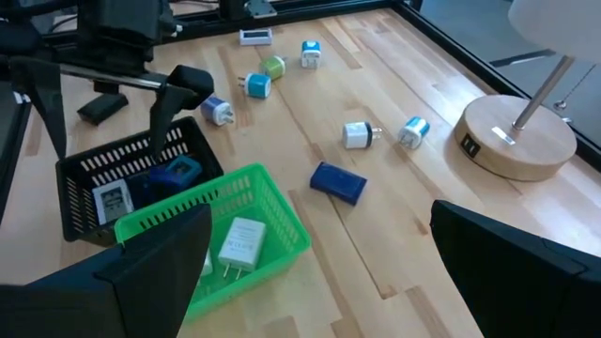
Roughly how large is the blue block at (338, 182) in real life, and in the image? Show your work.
True size: about 6.1 cm
Endpoints: (314, 172), (361, 192)
Size in pixels = sqrt((361 - 314)^2 + (192 - 172)^2) = 51 px
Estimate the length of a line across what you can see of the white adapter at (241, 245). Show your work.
True size: about 4.9 cm
Endpoints: (235, 268), (249, 220)
Size in pixels = sqrt((249 - 235)^2 + (268 - 220)^2) = 50 px
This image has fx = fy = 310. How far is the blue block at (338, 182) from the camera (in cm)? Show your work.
Depth = focal length * true size / size in pixels = 310 * 6.1 / 51 = 37.1 cm
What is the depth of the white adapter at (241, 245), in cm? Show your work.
Depth = focal length * true size / size in pixels = 310 * 4.9 / 50 = 30.4 cm
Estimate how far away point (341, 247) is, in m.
0.333
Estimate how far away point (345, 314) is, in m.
0.289
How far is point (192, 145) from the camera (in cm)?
39.0
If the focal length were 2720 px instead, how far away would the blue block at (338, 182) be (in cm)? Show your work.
Depth = focal length * true size / size in pixels = 2720 * 6.1 / 51 = 325.3 cm
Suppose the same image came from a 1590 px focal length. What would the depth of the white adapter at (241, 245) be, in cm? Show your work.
Depth = focal length * true size / size in pixels = 1590 * 4.9 / 50 = 155.8 cm
